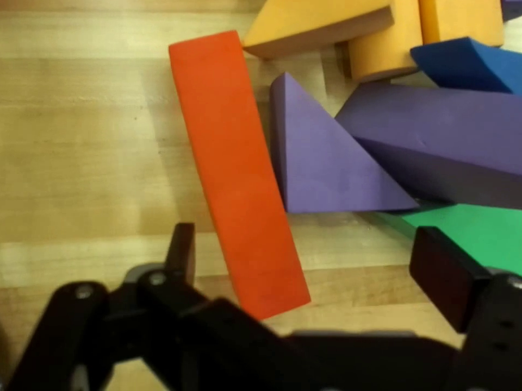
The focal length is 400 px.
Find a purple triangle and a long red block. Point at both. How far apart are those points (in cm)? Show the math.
Purple triangle: pixel (330, 157), depth ≈ 21.0 cm
Long red block: pixel (240, 173), depth ≈ 20.5 cm
Gap across the image ≈ 4.8 cm
Depth gap = 21.0 - 20.5 = 0.5 cm
Distance = √(gap across the image² + depth gap²) = √(4.8² + 0.5²) = 4.8 cm
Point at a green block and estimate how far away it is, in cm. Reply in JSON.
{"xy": [492, 233], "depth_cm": 22.2}
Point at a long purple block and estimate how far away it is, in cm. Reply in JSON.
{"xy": [471, 136], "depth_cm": 17.4}
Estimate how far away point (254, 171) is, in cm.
20.5
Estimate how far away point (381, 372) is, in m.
0.083
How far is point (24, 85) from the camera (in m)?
0.227
